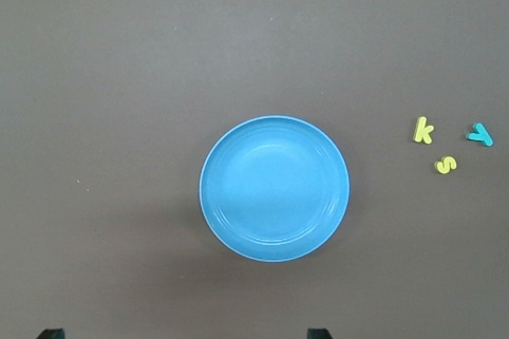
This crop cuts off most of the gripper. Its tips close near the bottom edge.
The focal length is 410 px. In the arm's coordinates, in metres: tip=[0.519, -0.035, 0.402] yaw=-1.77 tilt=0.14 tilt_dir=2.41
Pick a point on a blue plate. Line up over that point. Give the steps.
Blue plate: at (274, 189)
Spot straight below the gripper: (226, 169)
Gap right in the image ≈ 0.065 m
Gap up in the image ≈ -0.029 m
Image right, in the arm's axes = (cos(yaw), sin(yaw)) = (cos(-1.77), sin(-1.77)) = (-0.198, -0.980)
Image up, in the arm's axes = (-sin(yaw), cos(yaw)) = (0.980, -0.198)
Move = gap right × image right + gap up × image up = 0.065 × (-0.198, -0.980) + (-0.029) × (0.980, -0.198) = (-0.041, -0.058) m
Target = tip + move = (0.519, -0.035) + (-0.041, -0.058) = (0.478, -0.093) m
Distance to move = √((-0.041)² + (-0.058)²) = 0.071 m
Lined up already (within 0.02 m)? 0.071 ≥ 0.02, so no
